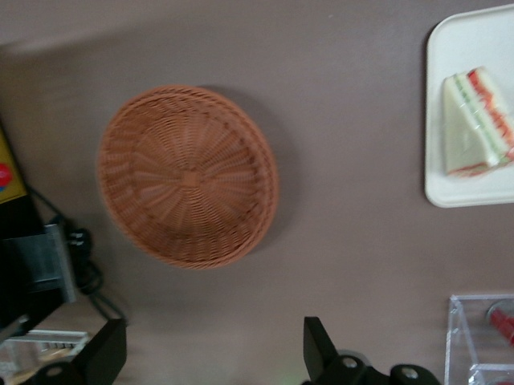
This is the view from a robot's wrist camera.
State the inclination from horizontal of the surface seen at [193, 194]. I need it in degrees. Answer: 5°
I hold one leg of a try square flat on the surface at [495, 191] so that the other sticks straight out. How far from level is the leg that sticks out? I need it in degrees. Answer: 87°
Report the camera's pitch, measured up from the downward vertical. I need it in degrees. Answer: 19°
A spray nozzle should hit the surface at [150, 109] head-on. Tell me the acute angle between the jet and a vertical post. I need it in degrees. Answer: 55°
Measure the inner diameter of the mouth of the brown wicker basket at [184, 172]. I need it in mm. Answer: 271 mm
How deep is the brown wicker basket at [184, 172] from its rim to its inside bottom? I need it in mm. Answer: 49 mm
